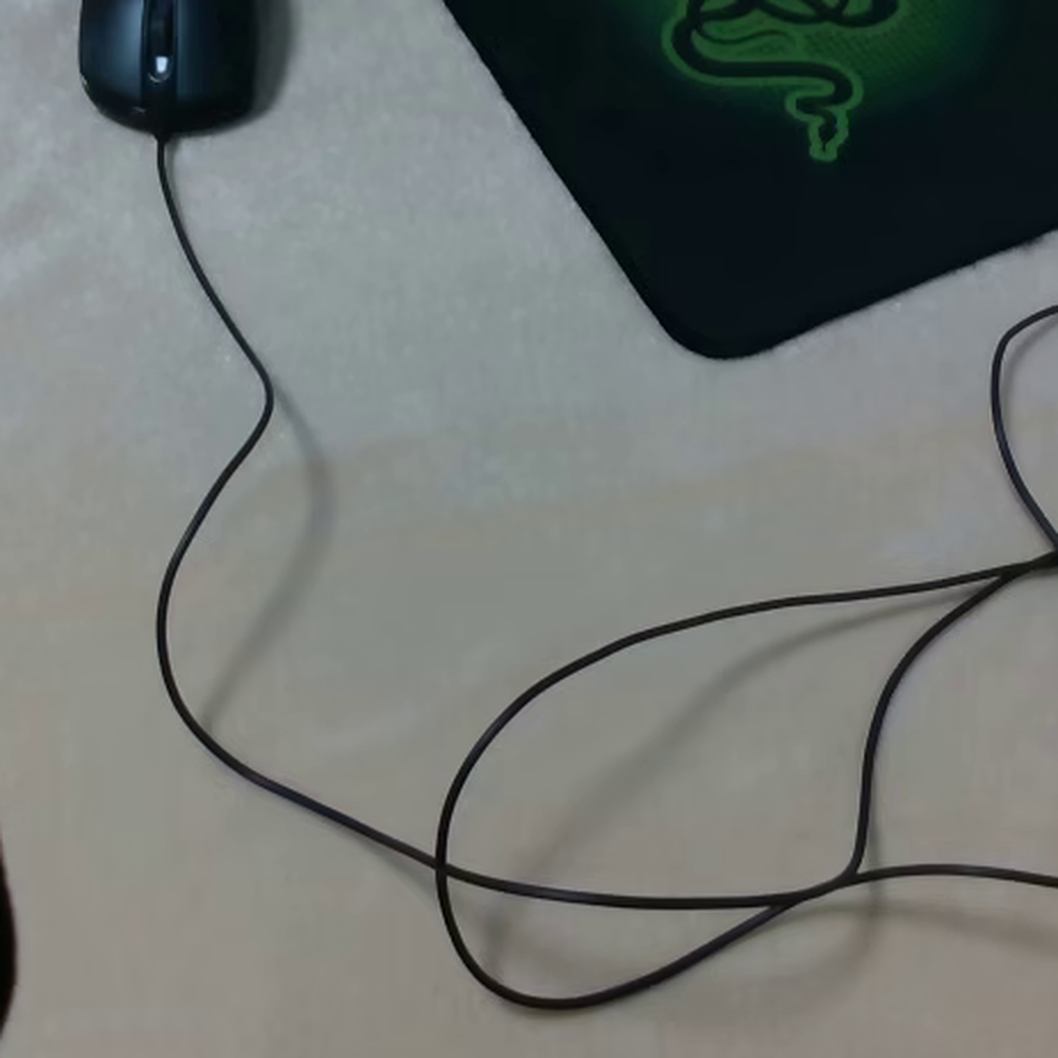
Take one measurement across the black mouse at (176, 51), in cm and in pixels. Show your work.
Real size ≈ 5.7 cm
Edges: (80, 51), (256, 51)
Apparent size = 256 - 80 = 176 px
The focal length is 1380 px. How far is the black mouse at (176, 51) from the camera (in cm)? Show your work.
Depth = focal length · real size / apparent size = 1380 · 5.7 / 176 = 44.7 cm
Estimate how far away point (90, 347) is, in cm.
41.8
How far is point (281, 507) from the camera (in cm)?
39.0
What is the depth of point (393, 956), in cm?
32.7
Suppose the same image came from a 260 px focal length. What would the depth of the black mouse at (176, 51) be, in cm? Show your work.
Depth = focal length · real size / apparent size = 260 · 5.7 / 176 = 8.4 cm
